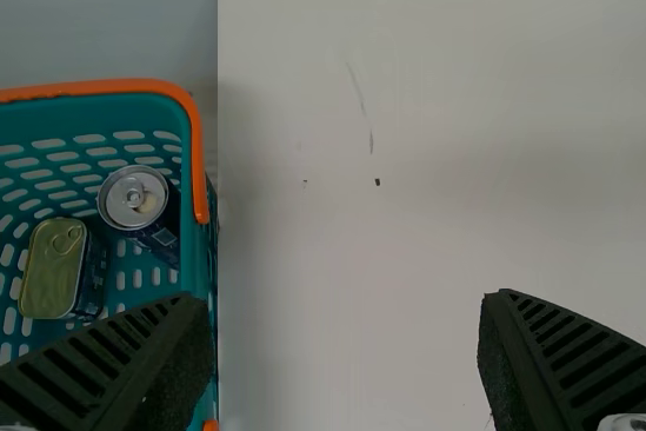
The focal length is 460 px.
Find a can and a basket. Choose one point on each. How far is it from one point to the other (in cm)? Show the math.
Can: at (137, 199), depth ≈ 34.9 cm
Basket: at (68, 133), depth ≈ 37.4 cm
Offset in the image plane ≈ 9.1 cm
Depth offset = 37.4 - 34.9 = 2.5 cm
Total distance = sqrt(offset in the image plane^2 + depth offset^2) = sqrt(9.1^2 + 2.5^2) = 9.4 cm
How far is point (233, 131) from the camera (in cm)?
38.0
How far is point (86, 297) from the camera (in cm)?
44.8
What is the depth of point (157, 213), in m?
0.346
